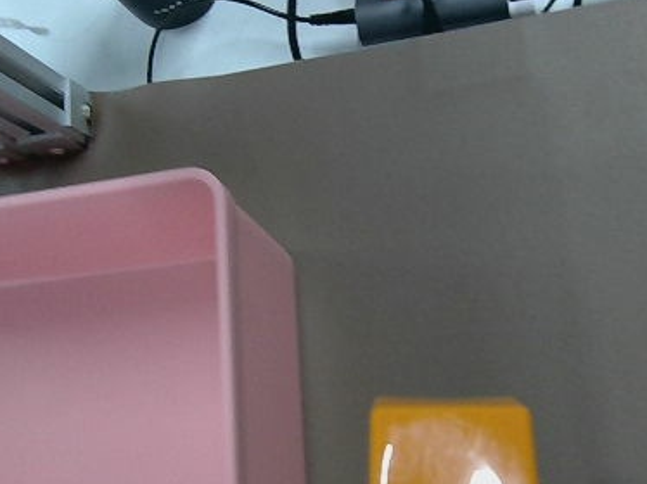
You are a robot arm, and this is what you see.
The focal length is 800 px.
<question>Between pixel (225, 286) and pixel (544, 294), which is at greater depth?</question>
<answer>pixel (544, 294)</answer>
<question>If I'm looking through this camera, how far away is pixel (127, 408), in cm?</question>
<answer>40.0</answer>
<question>From the camera, how far is pixel (608, 292), in cm?</question>
<answer>34.7</answer>
<question>Pixel (187, 163) or pixel (377, 460), farther from camera?</question>
<answer>pixel (187, 163)</answer>
